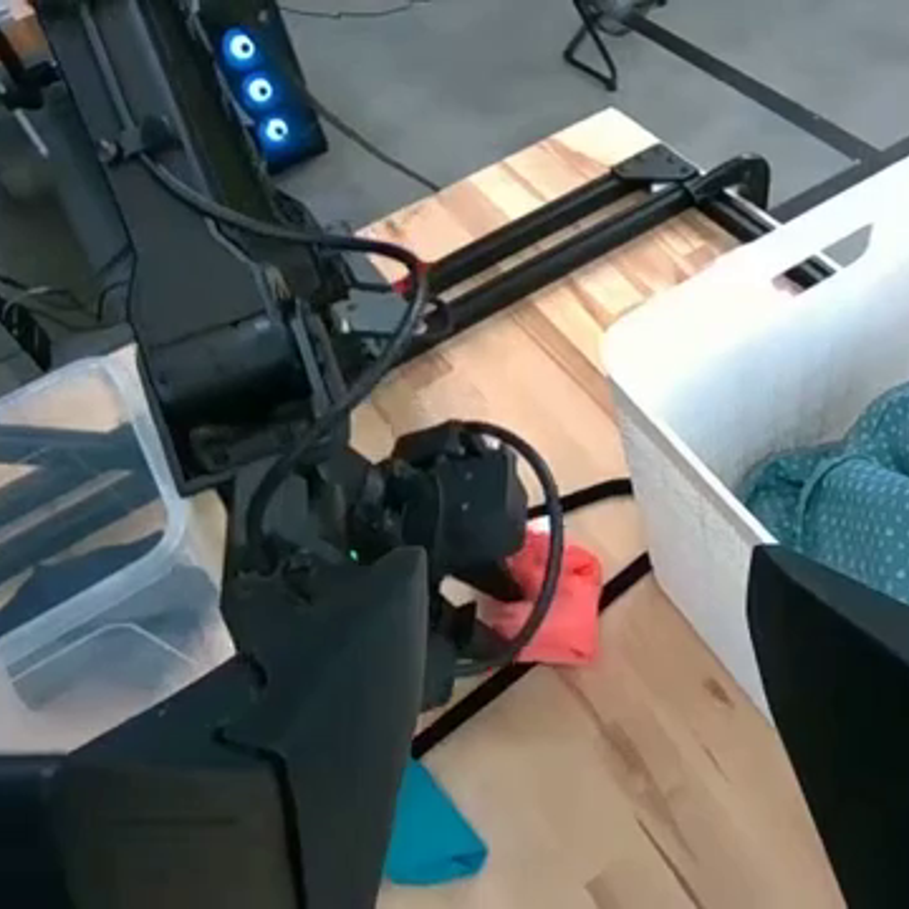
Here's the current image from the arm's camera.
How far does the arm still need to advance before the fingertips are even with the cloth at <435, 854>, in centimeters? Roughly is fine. ~25 cm.
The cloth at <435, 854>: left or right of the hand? Left.
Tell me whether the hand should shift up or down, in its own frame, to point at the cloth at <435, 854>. Down.
